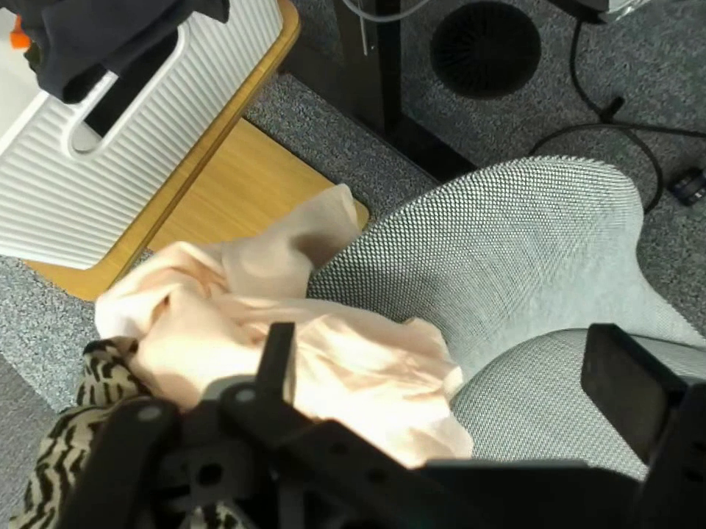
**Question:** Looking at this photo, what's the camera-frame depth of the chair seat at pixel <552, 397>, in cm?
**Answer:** 57.5 centimetres

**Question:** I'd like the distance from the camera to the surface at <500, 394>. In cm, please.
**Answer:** 57.3 centimetres

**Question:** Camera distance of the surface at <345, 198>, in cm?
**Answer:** 36.7 centimetres

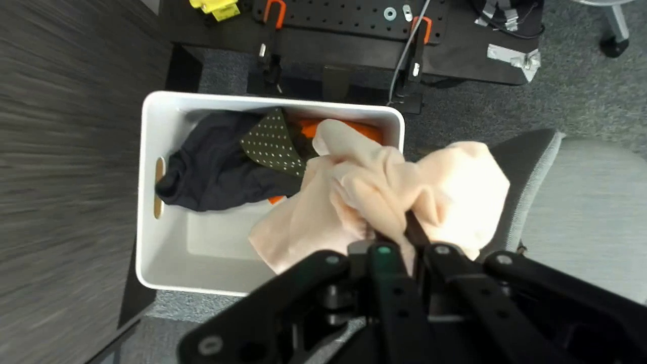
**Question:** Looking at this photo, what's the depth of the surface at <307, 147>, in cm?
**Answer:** 61.7 centimetres

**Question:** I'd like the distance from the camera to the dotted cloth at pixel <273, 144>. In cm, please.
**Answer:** 54.5 centimetres

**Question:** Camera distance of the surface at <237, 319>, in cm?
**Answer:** 9.3 centimetres

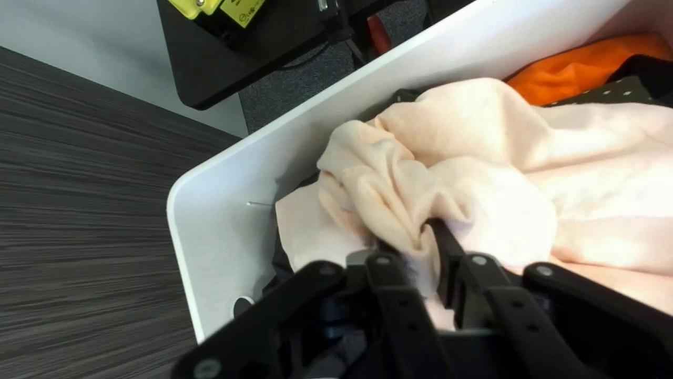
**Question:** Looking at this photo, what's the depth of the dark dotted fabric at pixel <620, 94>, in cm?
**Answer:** 23.8 centimetres

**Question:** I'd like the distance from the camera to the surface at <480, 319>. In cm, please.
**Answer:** 10.5 centimetres

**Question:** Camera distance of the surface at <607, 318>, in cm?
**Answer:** 10.1 centimetres

